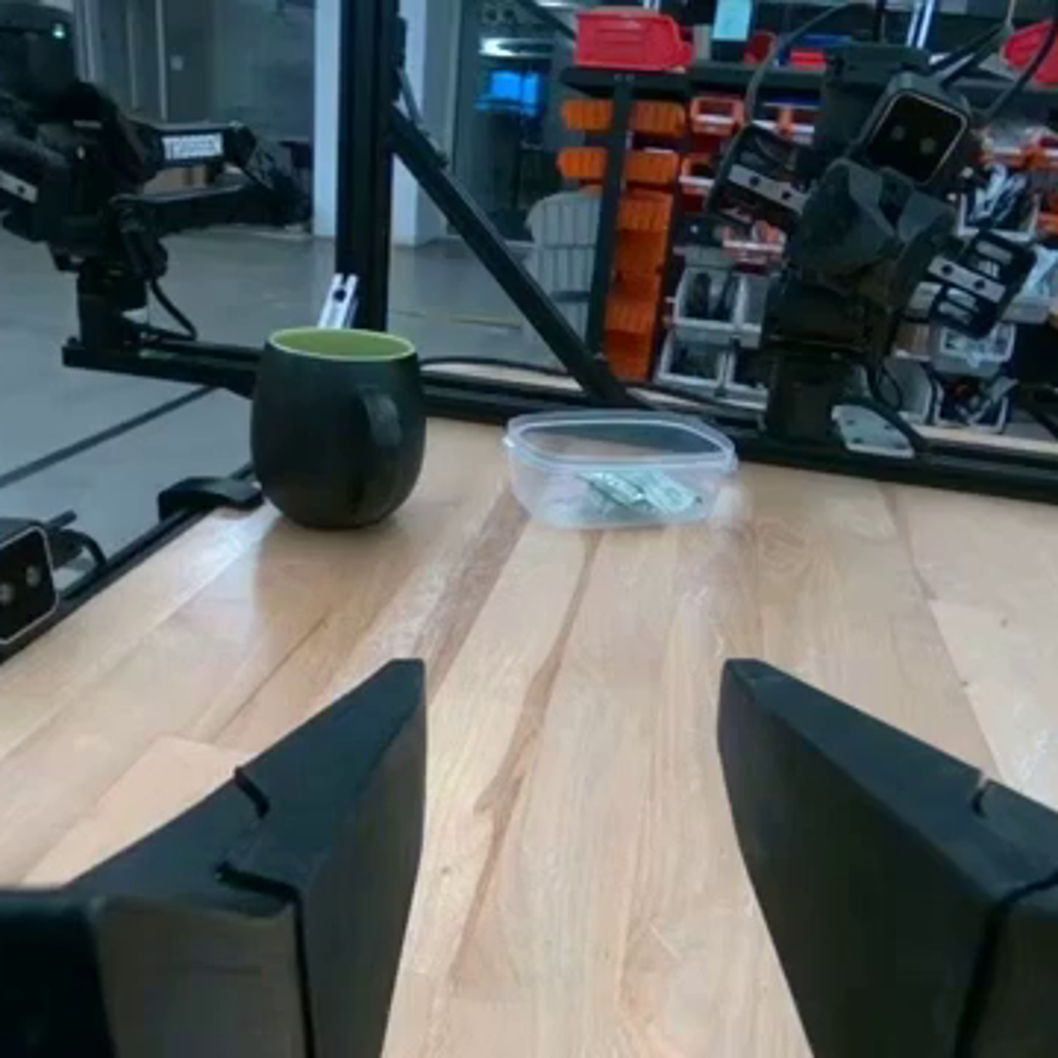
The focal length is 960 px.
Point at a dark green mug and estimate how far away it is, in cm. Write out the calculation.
Position in the image: (339, 421)
Opposite edges: (251, 427), (424, 427)
Size in pixels = 424 - 251 = 173 px
True size ≈ 9.8 cm
Depth = focal length × true size / size in pixels = 960 × 9.8 / 173 = 54.4 cm
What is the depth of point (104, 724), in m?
0.365
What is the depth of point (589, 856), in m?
0.323
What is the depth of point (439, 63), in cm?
424.8
